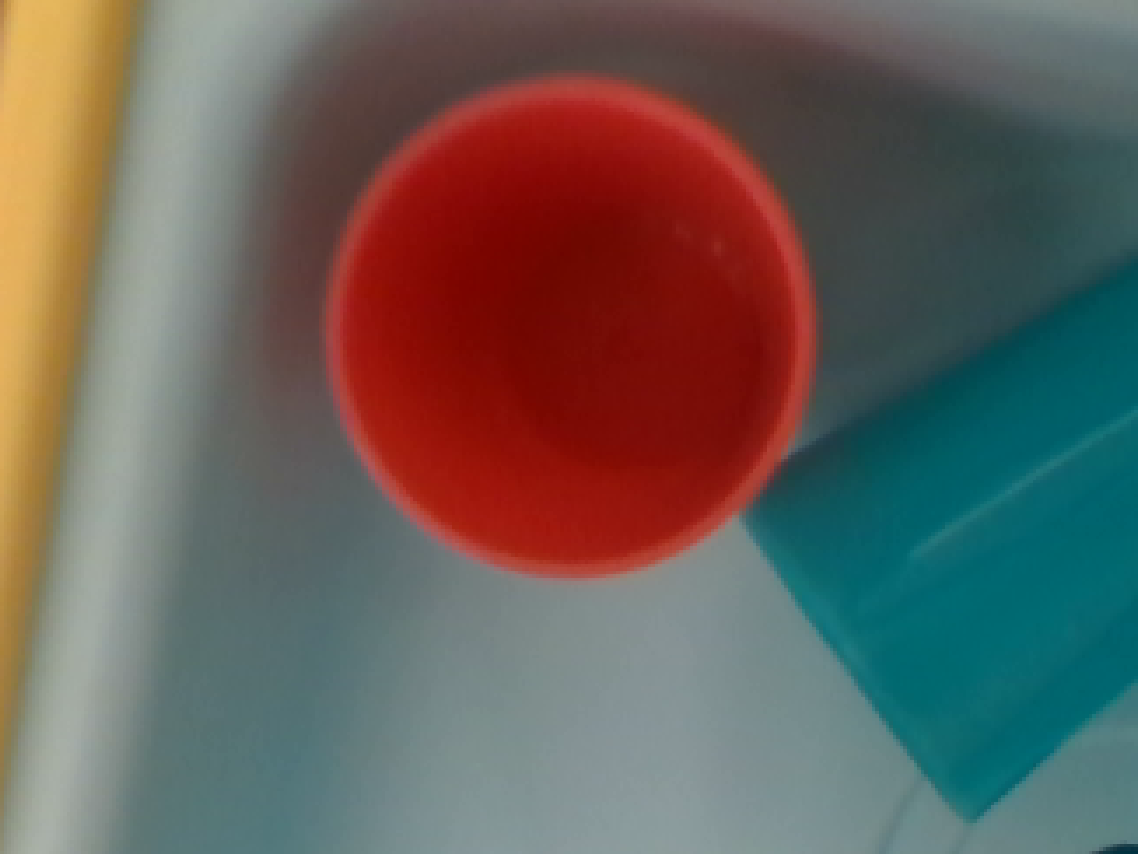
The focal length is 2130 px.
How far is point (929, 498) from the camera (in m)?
0.208
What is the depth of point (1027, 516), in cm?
20.7
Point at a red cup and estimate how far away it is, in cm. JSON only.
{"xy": [572, 337], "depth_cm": 23.2}
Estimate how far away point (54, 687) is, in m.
0.178
